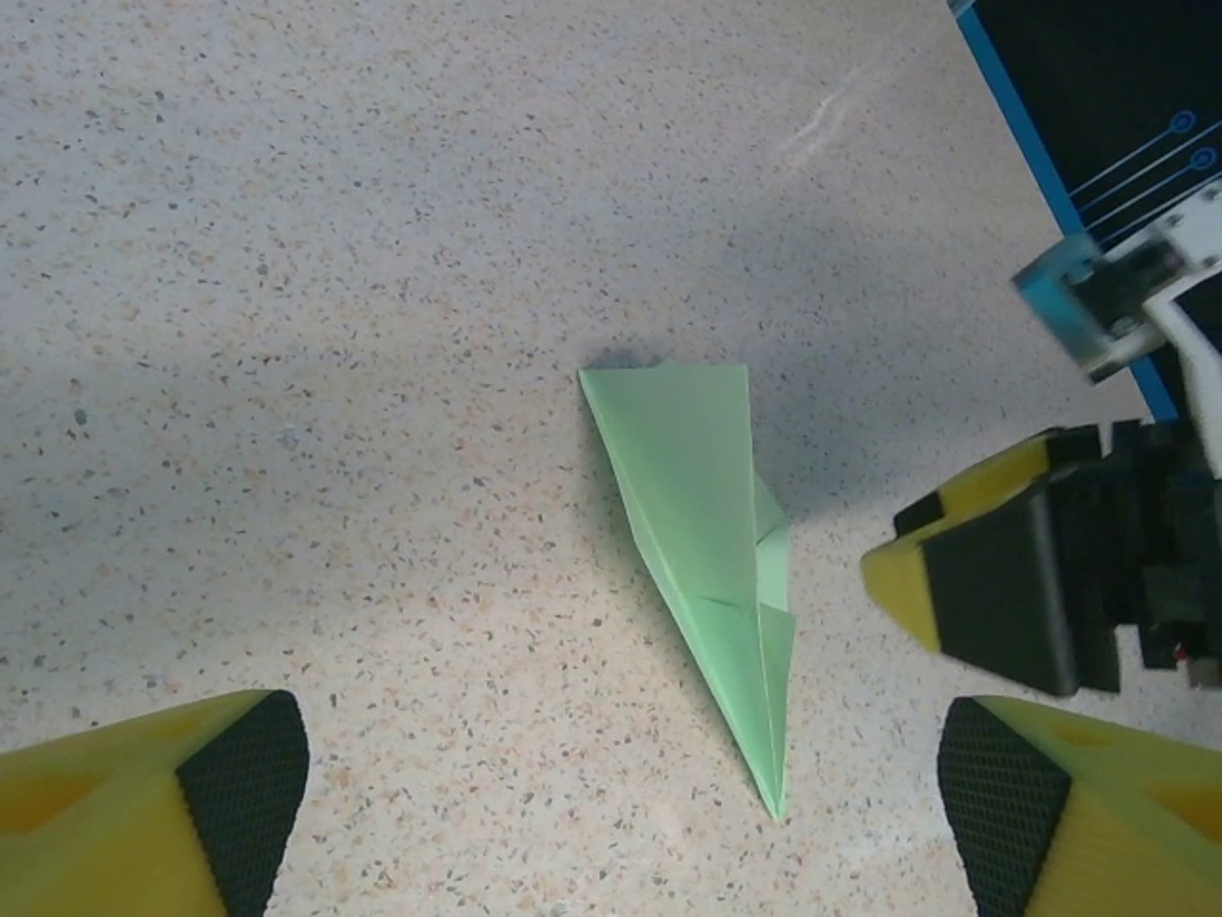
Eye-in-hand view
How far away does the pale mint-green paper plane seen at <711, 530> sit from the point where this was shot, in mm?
316 millimeters

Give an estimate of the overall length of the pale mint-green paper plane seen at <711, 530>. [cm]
17.0 centimeters

